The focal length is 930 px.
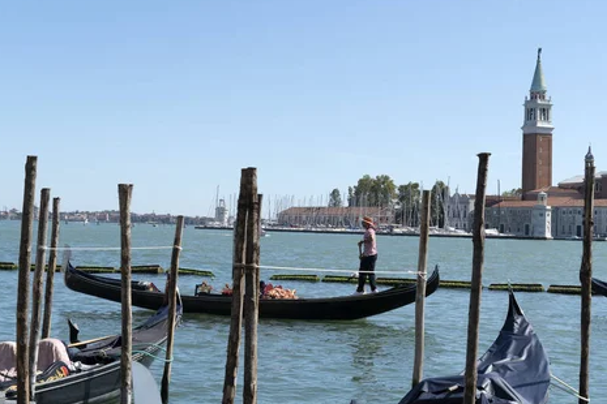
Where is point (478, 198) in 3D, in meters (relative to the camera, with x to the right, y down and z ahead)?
(1.02, -0.02, 5.46)

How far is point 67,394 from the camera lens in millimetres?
7320

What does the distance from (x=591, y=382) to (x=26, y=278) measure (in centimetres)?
692

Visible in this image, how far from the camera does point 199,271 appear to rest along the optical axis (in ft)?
88.5

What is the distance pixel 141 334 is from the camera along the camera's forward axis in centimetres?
941

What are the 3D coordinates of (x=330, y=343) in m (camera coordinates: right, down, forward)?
(0.39, 2.01, 13.20)

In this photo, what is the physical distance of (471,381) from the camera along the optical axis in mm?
5171

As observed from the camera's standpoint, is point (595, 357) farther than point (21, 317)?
Yes

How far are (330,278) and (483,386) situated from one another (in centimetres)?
2059

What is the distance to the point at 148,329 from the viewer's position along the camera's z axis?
9.54 metres

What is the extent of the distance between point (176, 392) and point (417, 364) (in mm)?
2658

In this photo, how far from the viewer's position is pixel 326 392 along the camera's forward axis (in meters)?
9.56

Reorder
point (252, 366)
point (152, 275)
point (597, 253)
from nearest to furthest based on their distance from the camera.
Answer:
1. point (252, 366)
2. point (152, 275)
3. point (597, 253)

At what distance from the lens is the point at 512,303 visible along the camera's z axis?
27.0 feet

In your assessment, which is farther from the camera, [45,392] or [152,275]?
[152,275]

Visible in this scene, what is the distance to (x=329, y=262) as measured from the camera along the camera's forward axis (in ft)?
132

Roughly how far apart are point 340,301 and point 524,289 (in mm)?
11252

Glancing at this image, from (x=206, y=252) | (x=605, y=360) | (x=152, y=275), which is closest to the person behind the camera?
(x=605, y=360)

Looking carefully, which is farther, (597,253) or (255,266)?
(597,253)

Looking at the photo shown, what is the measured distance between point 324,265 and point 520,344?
30.8 m

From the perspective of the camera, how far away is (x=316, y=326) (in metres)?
14.9

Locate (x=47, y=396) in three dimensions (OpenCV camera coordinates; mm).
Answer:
(-1945, 1484, 7086)

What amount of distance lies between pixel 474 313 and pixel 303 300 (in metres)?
9.53
